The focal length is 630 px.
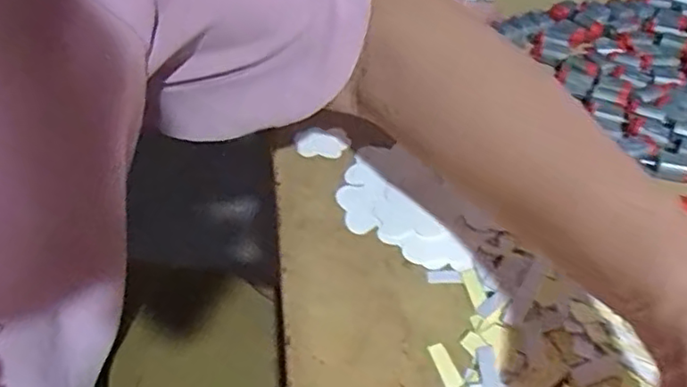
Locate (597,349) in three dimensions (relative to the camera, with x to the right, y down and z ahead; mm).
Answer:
(143, 88, 352)

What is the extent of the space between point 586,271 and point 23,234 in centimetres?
25.7

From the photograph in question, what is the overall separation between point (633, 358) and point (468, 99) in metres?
0.18

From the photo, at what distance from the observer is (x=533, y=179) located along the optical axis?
0.895ft

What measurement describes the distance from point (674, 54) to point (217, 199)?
1.06 metres

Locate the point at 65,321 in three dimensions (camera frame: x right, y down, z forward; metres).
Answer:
(-0.152, 0.070, 0.343)

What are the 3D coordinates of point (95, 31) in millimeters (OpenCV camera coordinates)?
(-101, -66, 256)

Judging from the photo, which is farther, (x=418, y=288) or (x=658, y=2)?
(x=658, y=2)

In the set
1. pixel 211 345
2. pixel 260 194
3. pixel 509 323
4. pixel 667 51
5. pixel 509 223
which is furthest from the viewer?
pixel 260 194

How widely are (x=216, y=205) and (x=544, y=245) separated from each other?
1220mm

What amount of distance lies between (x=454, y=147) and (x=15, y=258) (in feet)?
0.71

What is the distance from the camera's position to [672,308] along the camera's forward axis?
0.720ft

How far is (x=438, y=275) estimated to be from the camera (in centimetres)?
39.9

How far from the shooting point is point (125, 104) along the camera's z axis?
0.957 feet

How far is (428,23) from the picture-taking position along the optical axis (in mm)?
306

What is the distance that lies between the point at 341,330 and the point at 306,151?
156mm

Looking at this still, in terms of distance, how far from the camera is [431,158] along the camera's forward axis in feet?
1.05

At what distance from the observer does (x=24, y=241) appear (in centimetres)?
30.0

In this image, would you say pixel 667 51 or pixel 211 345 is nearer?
pixel 211 345

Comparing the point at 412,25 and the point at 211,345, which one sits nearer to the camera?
the point at 412,25

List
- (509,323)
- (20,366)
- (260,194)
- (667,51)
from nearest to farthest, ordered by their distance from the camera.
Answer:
(20,366) → (509,323) → (667,51) → (260,194)

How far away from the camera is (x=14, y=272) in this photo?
30.3 cm

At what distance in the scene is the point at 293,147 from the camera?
475 mm
